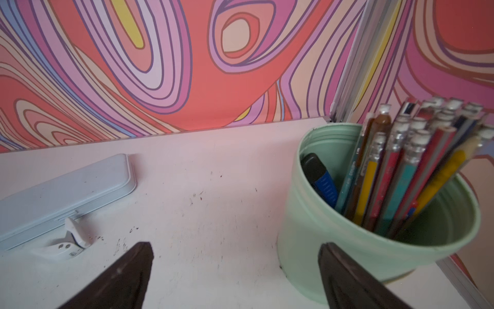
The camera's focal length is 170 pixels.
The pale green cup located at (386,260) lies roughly 3.4 inches from the fingertips.
